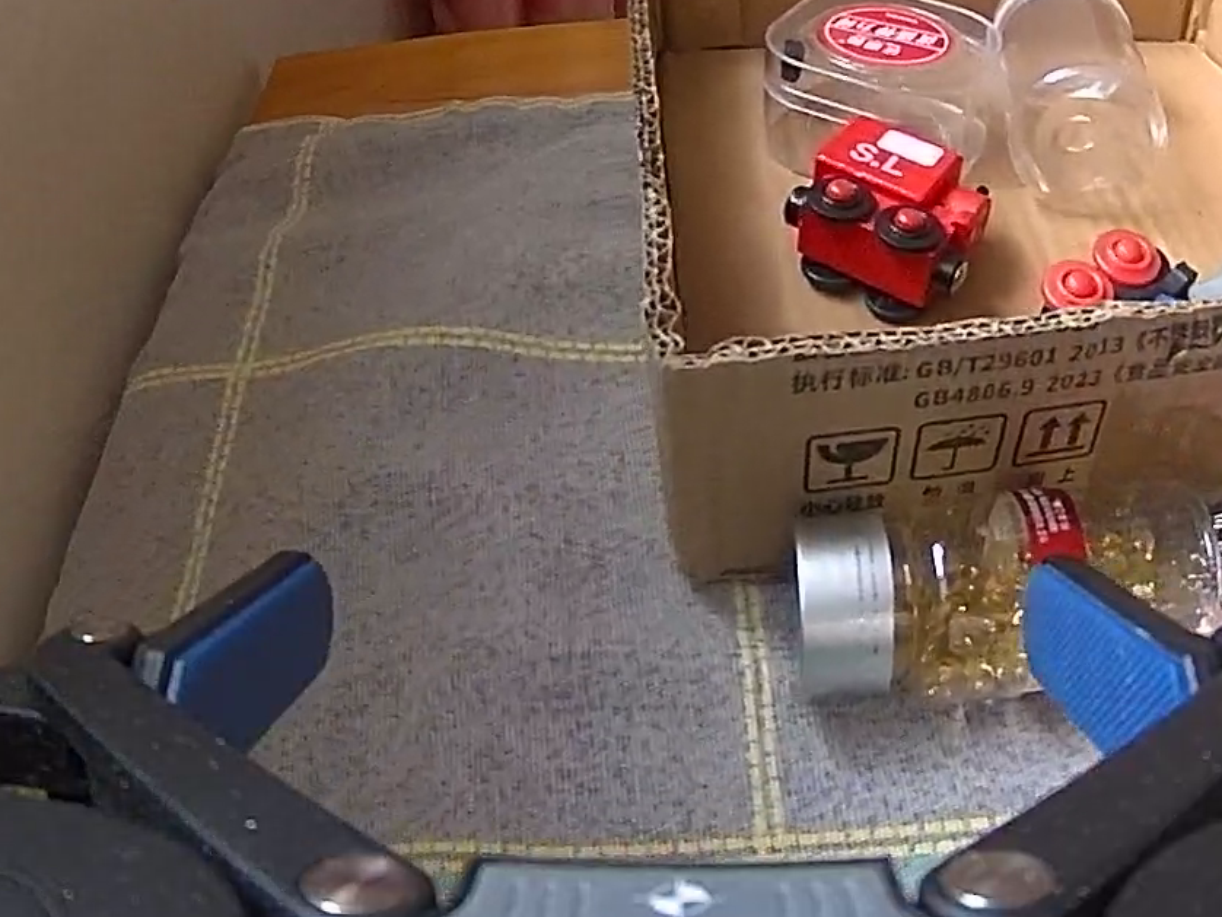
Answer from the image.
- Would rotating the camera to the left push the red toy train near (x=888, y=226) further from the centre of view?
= yes
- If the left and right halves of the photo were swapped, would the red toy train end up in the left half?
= yes
